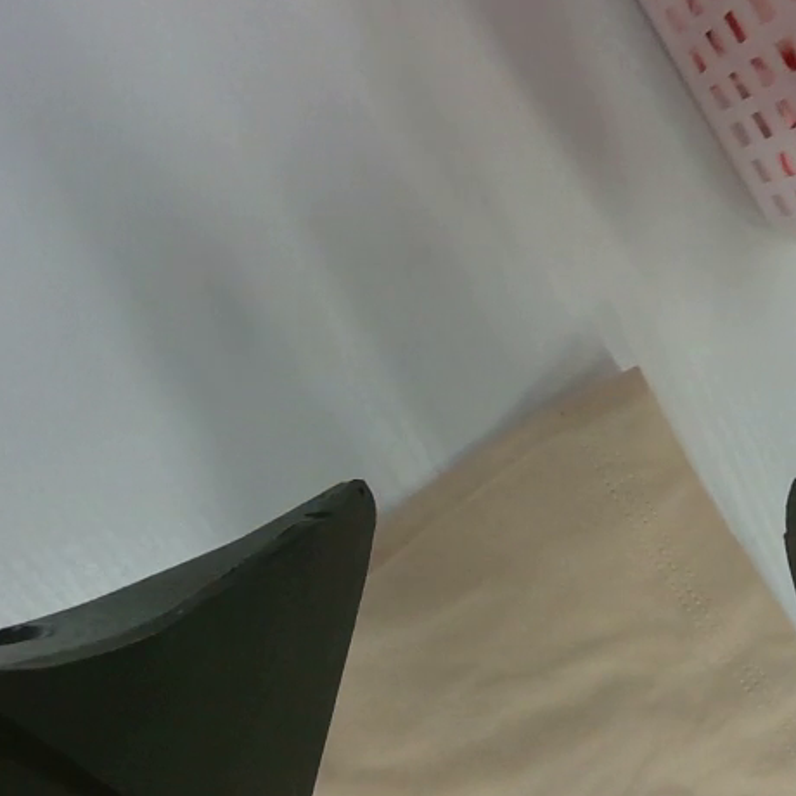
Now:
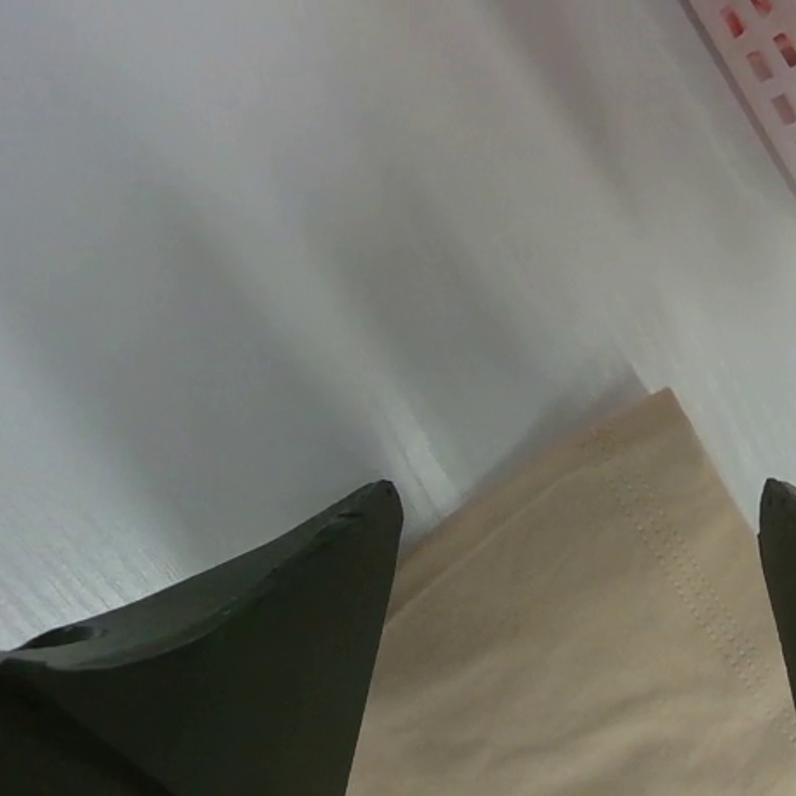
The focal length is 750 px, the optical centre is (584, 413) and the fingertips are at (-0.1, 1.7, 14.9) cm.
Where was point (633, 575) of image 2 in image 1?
[604, 529]
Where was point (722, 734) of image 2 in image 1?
[679, 673]
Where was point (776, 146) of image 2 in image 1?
[736, 165]
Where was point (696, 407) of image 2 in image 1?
[663, 384]
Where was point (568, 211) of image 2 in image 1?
[556, 214]
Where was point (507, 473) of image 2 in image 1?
[492, 437]
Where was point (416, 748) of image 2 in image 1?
[412, 668]
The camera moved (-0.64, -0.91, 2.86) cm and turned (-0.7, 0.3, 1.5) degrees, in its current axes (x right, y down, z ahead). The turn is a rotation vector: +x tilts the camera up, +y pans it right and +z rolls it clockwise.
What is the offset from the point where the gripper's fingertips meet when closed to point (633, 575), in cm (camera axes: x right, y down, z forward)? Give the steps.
In image 1: (604, 529)
Lens distortion: small
With the camera's turn undone = (604, 529) rotated by (0.7, -0.3, -1.5) degrees = (603, 519)
Shift in y = 519 - 575 = -56 px
Pixels from centre = 519 - 413 = 106 px
Depth = (focal length · move down - pixels from centre · move ahead) / shift = (750 · (-0.91) - 106 · 2.86) / (-56) = (-682.5 - 303.16) / (-56) = -985.66 / (-56) = 17.6 cm
Right of the camera = (x - centre x) · depth / focal length = (633 - 584) · 17.6 / 750 = 1.1 cm
Down from the camera = (y - centre y) · depth / focal length = (575 - 413) · 17.6 / 750 = 3.8 cm
From the fingertips = (right, down, depth) - fingertips = (1.1, 3.8, 17.6) - (-0.1, 1.7, 14.9) = (1.2, 2.1, 2.7) cm
Between the fingers? no
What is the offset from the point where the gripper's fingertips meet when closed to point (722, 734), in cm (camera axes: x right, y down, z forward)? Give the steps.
In image 1: (679, 673)
Lens distortion: small
With the camera's turn undone = (679, 673) rotated by (0.7, -0.3, -1.5) degrees = (681, 660)
Shift in y = 660 - 734 = -74 px
Pixels from centre = 660 - 413 = 247 px
Depth = (focal length · move down - pixels from centre · move ahead) / shift = (750 · (-0.91) - 247 · 2.86) / (-74) = (-682.5 - 706.42) / (-74) = -1388.92 / (-74) = 18.8 cm
Right of the camera = (x - centre x) · depth / focal length = (722 - 584) · 18.8 / 750 = 3.5 cm
Down from the camera = (y - centre y) · depth / focal length = (734 - 413) · 18.8 / 750 = 8.0 cm
From the fingertips = (right, down, depth) - fingertips = (3.5, 8.0, 18.8) - (-0.1, 1.7, 14.9) = (3.6, 6.3, 3.9) cm
Between the fingers? no
